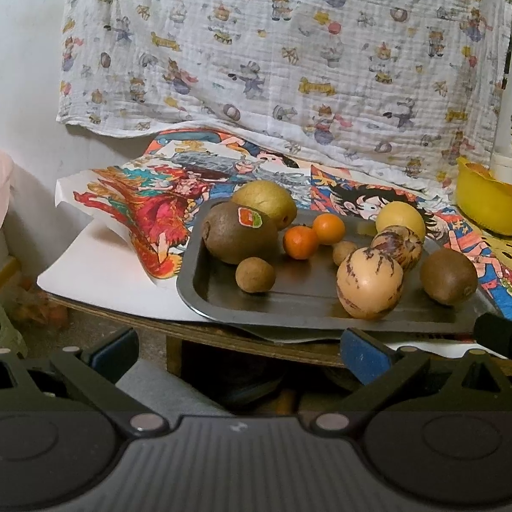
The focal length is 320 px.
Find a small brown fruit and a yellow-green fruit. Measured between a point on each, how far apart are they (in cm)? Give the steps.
Small brown fruit: pixel (254, 276), depth ≈ 22.8 cm
Yellow-green fruit: pixel (266, 196), depth ≈ 29.5 cm
Difference in the image plane ≈ 7.1 cm
Depth difference = 29.5 - 22.8 = 6.7 cm
Distance = √(difference in the image plane² + depth difference²) = √(7.1² + 6.7²) = 9.8 cm
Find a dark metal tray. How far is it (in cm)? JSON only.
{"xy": [301, 299], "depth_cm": 24.4}
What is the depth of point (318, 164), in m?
0.592
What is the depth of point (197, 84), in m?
0.558
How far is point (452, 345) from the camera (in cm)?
21.4
